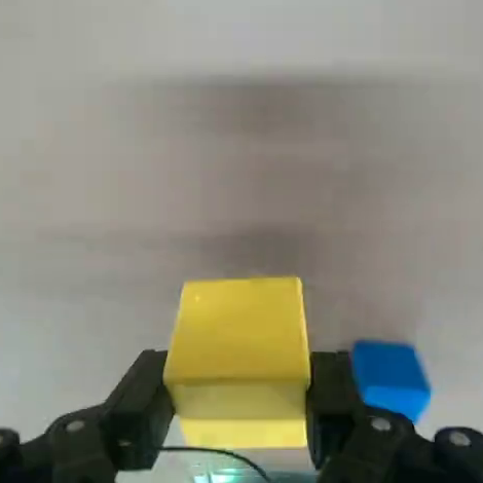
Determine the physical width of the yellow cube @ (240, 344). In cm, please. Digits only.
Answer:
4.5
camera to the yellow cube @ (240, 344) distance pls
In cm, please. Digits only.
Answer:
12.9
